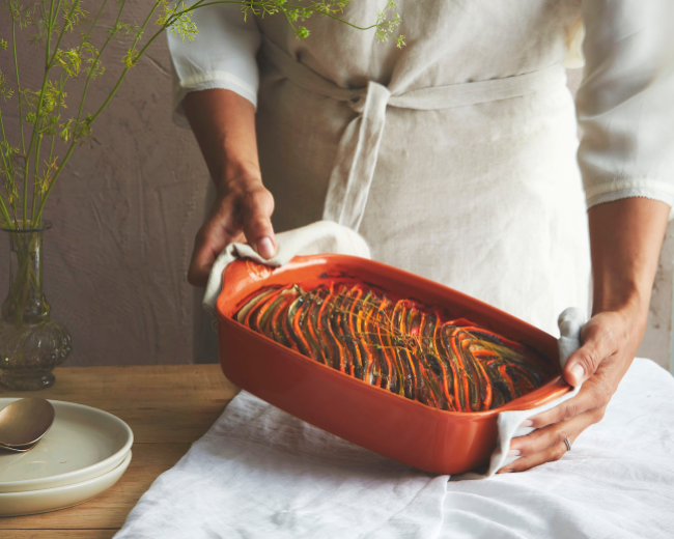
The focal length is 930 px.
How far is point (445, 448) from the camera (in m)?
0.754
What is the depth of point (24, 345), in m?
0.953
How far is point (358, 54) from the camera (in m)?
1.111
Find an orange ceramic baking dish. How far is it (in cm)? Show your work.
Pixel: (357, 395)
Endpoints: (220, 317), (565, 392)
Span in pixels = √((565 − 220)² + (392 − 317)²) = 353 px
Physical span ≈ 29.5 cm
Distance = focal length × physical span ÷ span in pixels = 930 × 29.5 ÷ 353 = 77.7 cm
